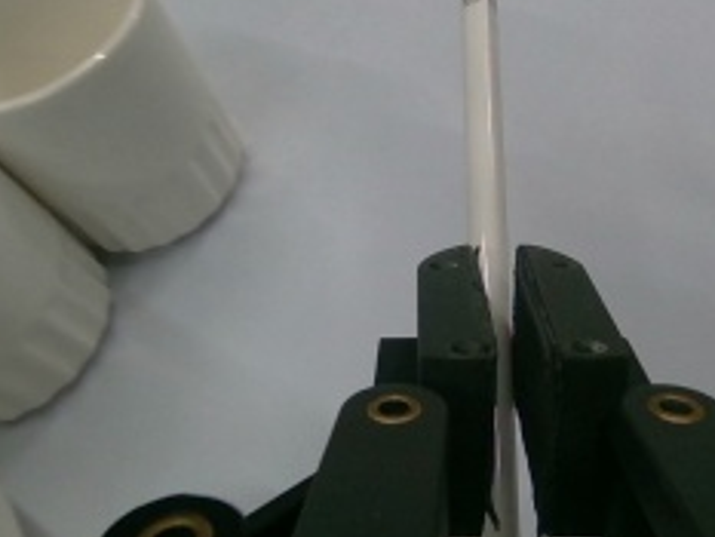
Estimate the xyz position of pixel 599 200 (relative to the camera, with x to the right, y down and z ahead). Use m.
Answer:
(0.071, -0.020, 0.188)

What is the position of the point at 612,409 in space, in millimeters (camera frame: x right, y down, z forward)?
(28, 16, 72)

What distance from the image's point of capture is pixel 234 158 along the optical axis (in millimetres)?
228

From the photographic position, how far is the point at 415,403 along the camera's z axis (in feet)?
0.233

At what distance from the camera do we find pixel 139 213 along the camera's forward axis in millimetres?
208

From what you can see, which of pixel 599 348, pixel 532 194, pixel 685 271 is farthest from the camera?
pixel 532 194

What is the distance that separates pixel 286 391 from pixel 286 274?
0.038 metres

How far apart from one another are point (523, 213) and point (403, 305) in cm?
4.5

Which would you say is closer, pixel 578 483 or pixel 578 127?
pixel 578 483

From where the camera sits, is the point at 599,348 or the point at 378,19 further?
the point at 378,19

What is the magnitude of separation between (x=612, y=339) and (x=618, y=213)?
12.2cm

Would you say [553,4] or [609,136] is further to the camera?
[553,4]

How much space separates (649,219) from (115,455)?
0.163 metres

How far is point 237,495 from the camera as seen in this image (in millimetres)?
176

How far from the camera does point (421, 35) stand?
24.6 centimetres

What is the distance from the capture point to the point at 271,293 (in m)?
0.206

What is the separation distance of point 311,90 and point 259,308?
89 millimetres

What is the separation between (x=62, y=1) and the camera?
210 millimetres

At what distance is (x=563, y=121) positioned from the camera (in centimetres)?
20.7

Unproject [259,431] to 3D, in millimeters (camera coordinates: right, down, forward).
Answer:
(-26, 44, 184)

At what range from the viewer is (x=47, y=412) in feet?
0.679

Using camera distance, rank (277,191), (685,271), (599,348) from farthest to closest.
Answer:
(277,191), (685,271), (599,348)

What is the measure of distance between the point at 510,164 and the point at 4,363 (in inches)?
5.98
